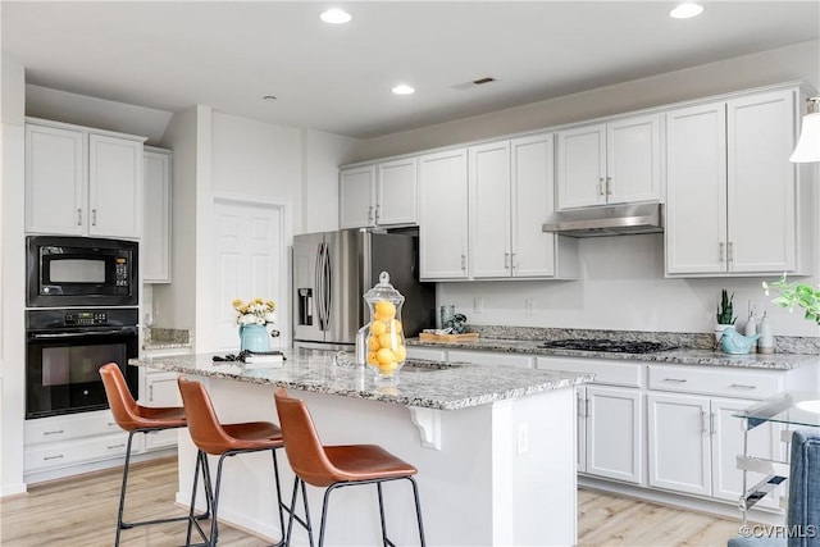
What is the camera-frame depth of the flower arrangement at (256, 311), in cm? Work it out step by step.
Edges: (232, 308), (275, 309)
Actual span parallel to the image plane ≈ 23.6 cm
Span in pixels = √((275 − 232)² + (309 − 308)²) = 43 px
Focal length ≈ 670 px
Depth = focal length × actual span / span in pixels = 670 × 23.6 / 43 = 367.7 cm
